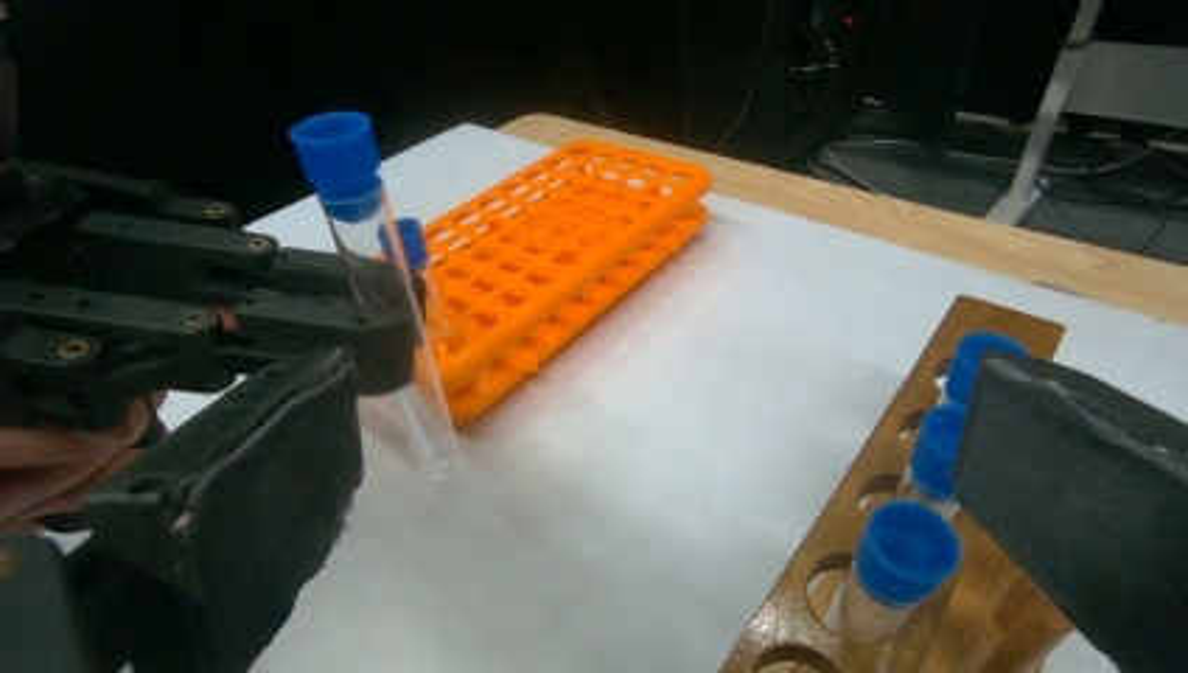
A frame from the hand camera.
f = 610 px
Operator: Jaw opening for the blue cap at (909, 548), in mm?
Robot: 20
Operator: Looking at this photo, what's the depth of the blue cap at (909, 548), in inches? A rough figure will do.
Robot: 5
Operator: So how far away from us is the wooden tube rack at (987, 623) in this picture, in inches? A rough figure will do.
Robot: 6
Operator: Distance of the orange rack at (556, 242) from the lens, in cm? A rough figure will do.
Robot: 36
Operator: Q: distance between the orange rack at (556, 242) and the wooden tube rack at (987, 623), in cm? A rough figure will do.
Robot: 27
